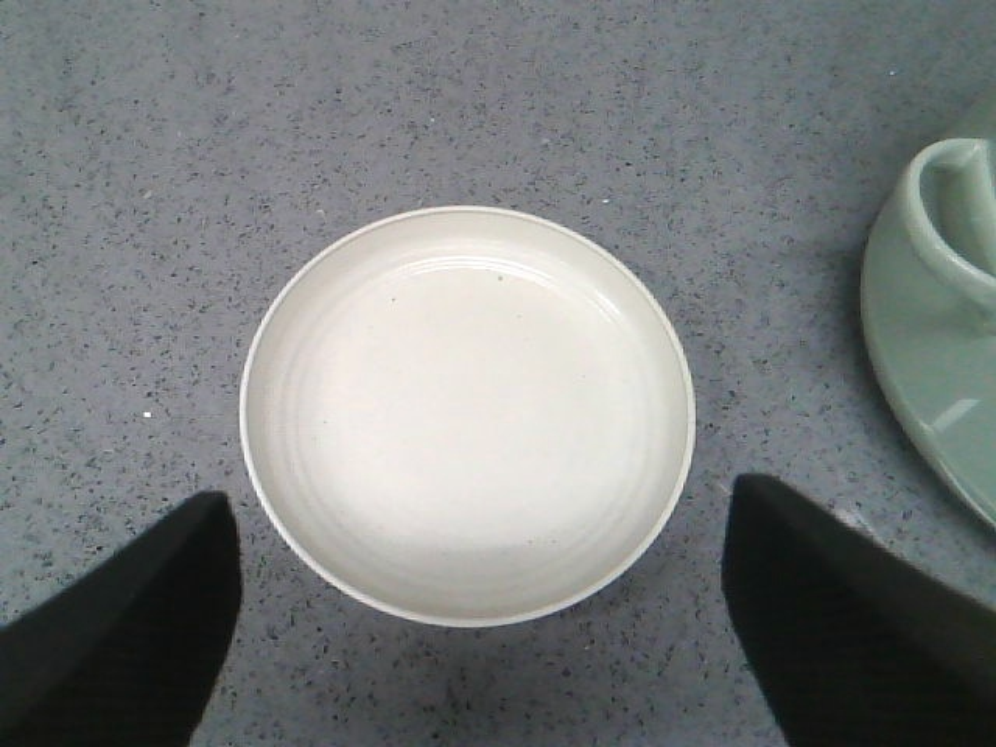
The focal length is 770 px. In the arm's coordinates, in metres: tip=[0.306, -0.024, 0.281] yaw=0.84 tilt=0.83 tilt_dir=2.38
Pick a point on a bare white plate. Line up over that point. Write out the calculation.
Bare white plate: at (469, 403)
Spot straight below the gripper: (451, 645)
Offset right in the picture ≈ 0.006 m
Offset up in the picture ≈ 0.101 m
Picture right, in the arm's axes = (cos(yaw), sin(yaw)) = (cos(0.84), sin(0.84)) = (0.667, 0.745)
Picture up, in the arm's axes = (-sin(yaw), cos(yaw)) = (-0.745, 0.667)
Move = offset right * picture right + offset up * picture up = 0.006 * (0.667, 0.745) + 0.101 * (-0.745, 0.667) = (-0.071, 0.072) m
Target = tip + move = (0.306, -0.024) + (-0.071, 0.072) = (0.235, 0.048) m
Length of the move = sqrt((-0.071)^2 + 0.072^2) = 0.101 m
Lined up to begin with (within 0.02 m)? 0.101 >= 0.02, so no
